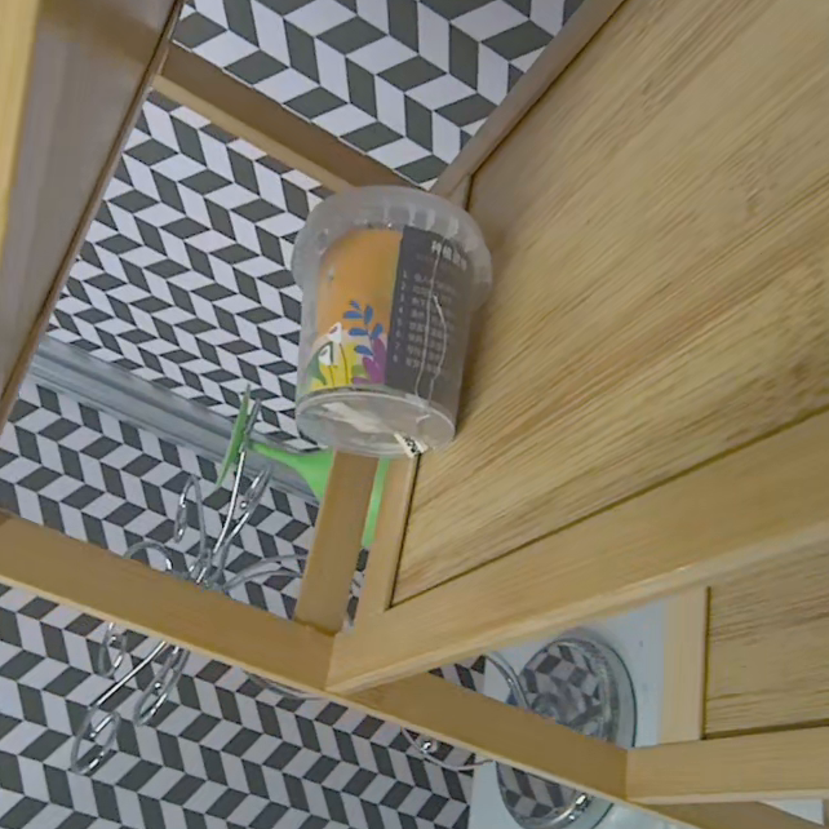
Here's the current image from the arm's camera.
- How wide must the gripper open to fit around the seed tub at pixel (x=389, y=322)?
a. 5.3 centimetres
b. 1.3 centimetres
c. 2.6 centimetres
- a
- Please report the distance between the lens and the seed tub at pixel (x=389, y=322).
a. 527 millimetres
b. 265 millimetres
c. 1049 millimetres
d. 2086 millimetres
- b
